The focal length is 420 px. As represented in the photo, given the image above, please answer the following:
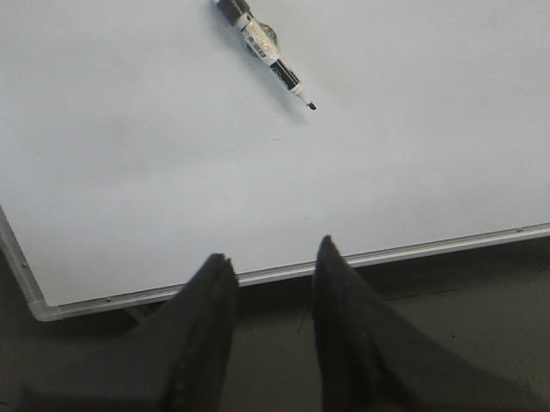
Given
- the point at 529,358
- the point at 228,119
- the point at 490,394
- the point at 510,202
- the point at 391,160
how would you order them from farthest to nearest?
the point at 529,358
the point at 510,202
the point at 391,160
the point at 228,119
the point at 490,394

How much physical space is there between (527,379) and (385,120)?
913mm

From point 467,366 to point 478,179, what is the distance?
44.1 centimetres

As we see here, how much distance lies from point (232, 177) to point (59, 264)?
8.52 inches

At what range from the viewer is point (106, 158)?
0.422 m

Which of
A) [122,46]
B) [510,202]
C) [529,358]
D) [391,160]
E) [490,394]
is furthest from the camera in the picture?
[529,358]

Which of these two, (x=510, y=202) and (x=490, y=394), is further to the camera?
(x=510, y=202)

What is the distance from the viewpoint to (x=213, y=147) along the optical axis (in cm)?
42.8

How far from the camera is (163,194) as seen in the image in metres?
0.444

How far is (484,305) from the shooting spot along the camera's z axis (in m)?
1.119

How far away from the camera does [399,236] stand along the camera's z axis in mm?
490

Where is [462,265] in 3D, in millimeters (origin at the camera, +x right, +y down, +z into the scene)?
(524, 221, 1190)

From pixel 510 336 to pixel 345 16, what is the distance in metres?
1.011

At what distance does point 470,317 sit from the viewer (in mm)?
1107

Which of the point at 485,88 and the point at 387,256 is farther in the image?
the point at 387,256

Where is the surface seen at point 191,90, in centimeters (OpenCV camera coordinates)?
(-8.0, -9.2, 40.2)

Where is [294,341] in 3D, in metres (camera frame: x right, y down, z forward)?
(0.050, 0.412, 1.128)

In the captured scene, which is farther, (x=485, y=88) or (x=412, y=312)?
(x=412, y=312)

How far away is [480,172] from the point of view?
46.2cm

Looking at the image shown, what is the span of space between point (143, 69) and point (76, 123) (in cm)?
8.4

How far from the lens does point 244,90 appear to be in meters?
0.407

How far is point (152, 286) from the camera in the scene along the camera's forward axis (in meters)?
0.490

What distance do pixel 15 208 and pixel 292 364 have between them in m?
0.849
